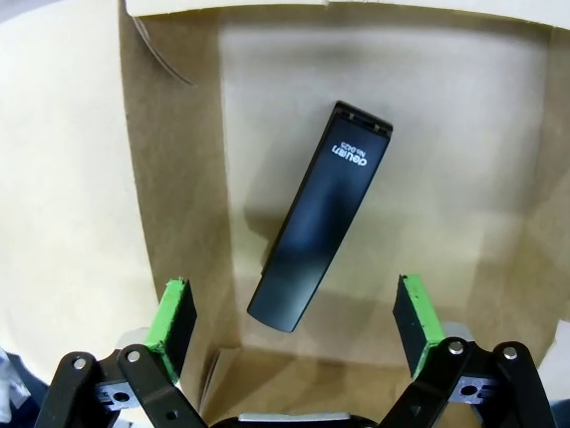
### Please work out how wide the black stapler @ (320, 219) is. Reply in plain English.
Roughly 29 mm.

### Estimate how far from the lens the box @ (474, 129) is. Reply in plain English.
Approximately 171 mm.

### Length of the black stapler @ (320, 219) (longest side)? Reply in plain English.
Approximately 122 mm.

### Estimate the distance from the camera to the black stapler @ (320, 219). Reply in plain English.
Depth: 168 mm.

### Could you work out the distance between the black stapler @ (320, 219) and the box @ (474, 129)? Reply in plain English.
Just about 98 mm.

